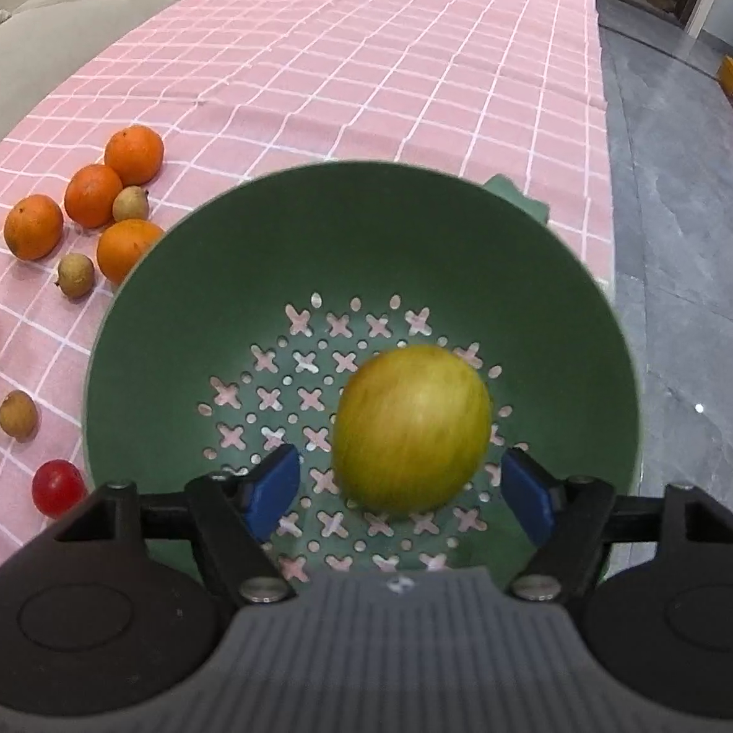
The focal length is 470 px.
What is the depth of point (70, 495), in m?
0.166
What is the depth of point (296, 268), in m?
0.218
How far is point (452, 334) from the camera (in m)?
0.234
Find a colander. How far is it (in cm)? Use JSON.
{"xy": [161, 312], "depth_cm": 16.8}
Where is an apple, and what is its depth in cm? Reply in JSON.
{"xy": [412, 427], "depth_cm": 15.4}
